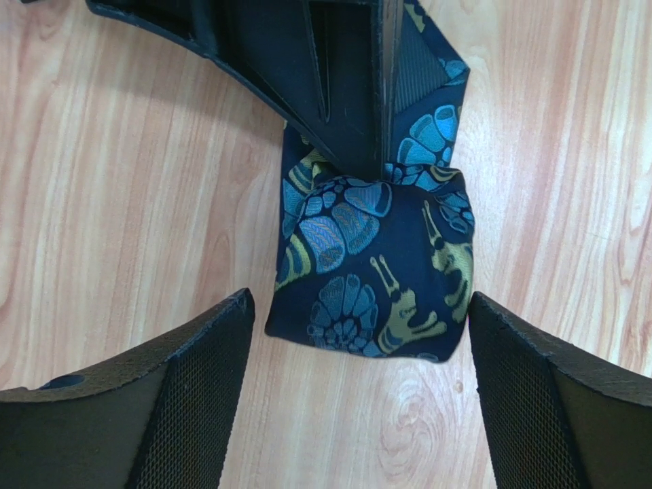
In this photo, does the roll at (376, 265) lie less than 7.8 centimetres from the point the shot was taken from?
no

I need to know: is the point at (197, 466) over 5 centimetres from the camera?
yes

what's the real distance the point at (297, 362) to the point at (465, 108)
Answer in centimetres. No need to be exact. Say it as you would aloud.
fourteen centimetres

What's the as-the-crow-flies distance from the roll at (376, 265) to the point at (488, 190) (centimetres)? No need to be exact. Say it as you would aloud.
nine centimetres

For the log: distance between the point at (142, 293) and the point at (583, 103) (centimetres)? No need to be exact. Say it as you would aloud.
twenty-three centimetres

